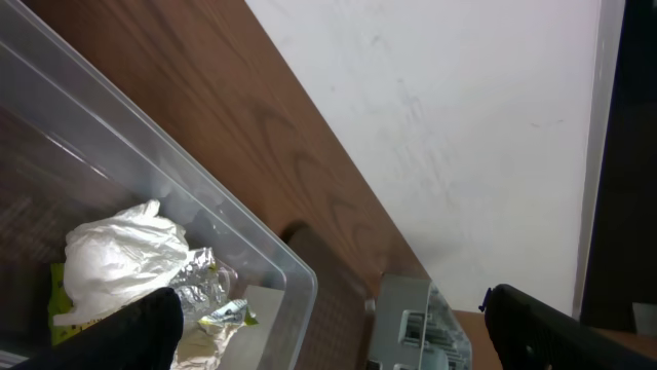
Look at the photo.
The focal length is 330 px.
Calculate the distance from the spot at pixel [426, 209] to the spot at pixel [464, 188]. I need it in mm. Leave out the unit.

107

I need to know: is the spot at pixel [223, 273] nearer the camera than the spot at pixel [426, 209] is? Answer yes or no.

Yes

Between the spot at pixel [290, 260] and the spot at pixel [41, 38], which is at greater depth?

spot at pixel [290, 260]

